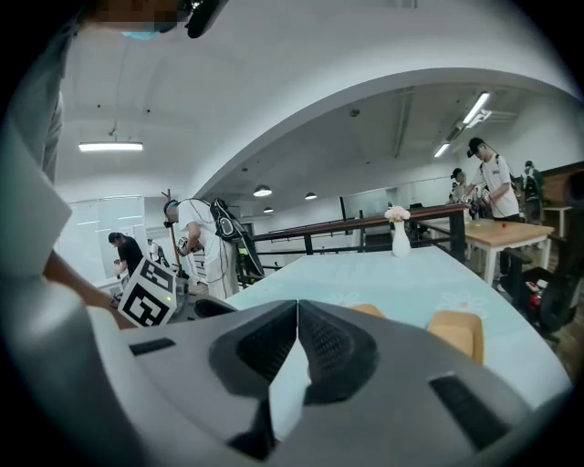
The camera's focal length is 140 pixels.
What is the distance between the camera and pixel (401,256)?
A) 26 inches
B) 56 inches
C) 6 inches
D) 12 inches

A

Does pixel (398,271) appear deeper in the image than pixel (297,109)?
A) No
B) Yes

A

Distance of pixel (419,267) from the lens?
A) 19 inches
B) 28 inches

A

